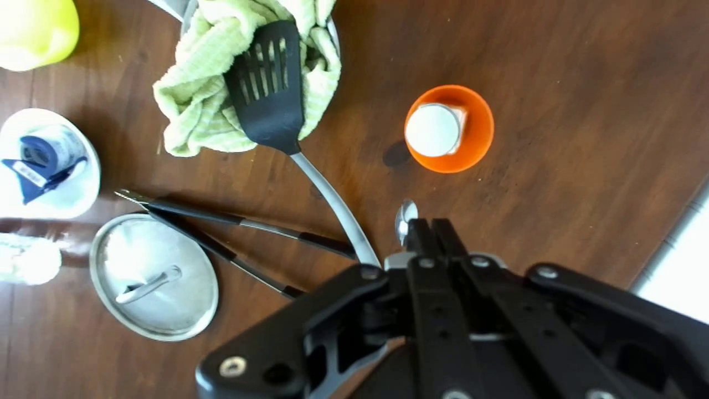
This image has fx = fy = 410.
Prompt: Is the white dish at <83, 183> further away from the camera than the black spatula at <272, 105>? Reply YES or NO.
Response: YES

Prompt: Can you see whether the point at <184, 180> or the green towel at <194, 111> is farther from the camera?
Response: the point at <184, 180>

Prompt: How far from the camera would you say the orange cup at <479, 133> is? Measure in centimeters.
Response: 36.6 cm

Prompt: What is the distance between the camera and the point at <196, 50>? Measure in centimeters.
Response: 35.5 cm

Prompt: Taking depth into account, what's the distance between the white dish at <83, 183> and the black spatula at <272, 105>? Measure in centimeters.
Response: 31.0 cm

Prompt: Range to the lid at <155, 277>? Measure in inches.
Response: 22.0 in

